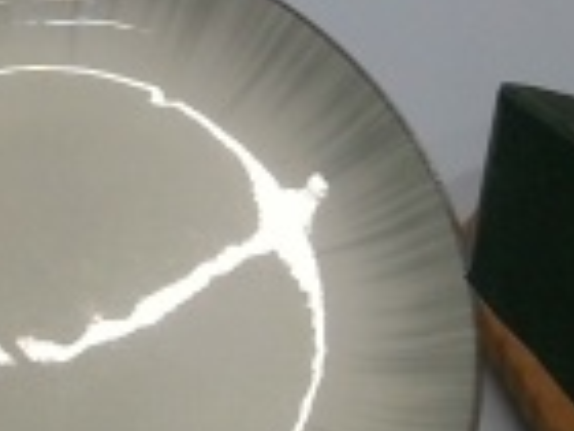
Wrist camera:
closest to lens, the spot at (256, 170) or the spot at (514, 10)	The spot at (256, 170).
estimated depth of the spot at (252, 346)	224 millimetres.
range to the spot at (59, 88)	230 millimetres.
